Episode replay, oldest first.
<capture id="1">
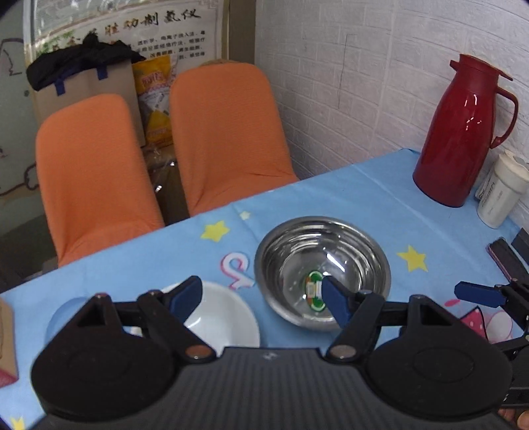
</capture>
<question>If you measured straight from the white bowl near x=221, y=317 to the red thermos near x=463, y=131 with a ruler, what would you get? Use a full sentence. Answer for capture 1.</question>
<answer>The actual distance between the white bowl near x=221, y=317 and the red thermos near x=463, y=131 is close to 46.5 cm.</answer>
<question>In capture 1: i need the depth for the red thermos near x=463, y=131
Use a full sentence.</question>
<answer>The camera's distance to the red thermos near x=463, y=131 comes out to 31.6 cm.</answer>
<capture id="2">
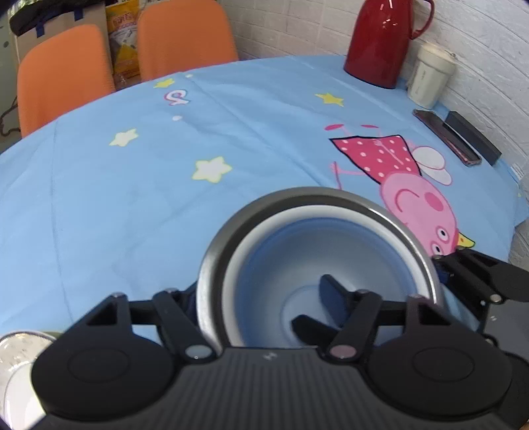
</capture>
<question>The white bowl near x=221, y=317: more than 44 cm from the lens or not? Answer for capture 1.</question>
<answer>No.</answer>
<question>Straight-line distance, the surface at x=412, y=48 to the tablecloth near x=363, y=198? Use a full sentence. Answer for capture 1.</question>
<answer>The real-world distance between the surface at x=412, y=48 and the tablecloth near x=363, y=198 is approximately 41.6 cm.</answer>
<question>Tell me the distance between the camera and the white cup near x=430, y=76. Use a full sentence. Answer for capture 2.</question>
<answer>The estimated depth of the white cup near x=430, y=76 from the camera is 37.1 cm.</answer>
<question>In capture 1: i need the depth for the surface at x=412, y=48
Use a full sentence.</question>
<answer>In camera coordinates, the surface at x=412, y=48 has a depth of 41.1 cm.</answer>
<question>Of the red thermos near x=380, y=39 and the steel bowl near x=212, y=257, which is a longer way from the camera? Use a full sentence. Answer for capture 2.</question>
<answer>Depth comparison of the red thermos near x=380, y=39 and the steel bowl near x=212, y=257: the farther is the red thermos.</answer>
